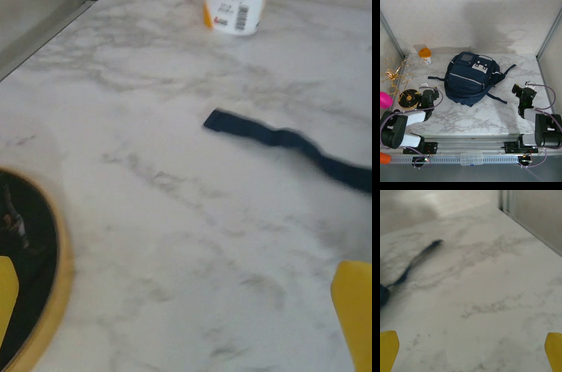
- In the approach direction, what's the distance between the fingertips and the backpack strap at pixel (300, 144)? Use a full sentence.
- To be level with the backpack strap at pixel (300, 144), the gripper must still advance 15.2cm.
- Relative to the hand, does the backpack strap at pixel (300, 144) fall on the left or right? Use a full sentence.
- In the photo, the backpack strap at pixel (300, 144) is found to the right of the gripper.
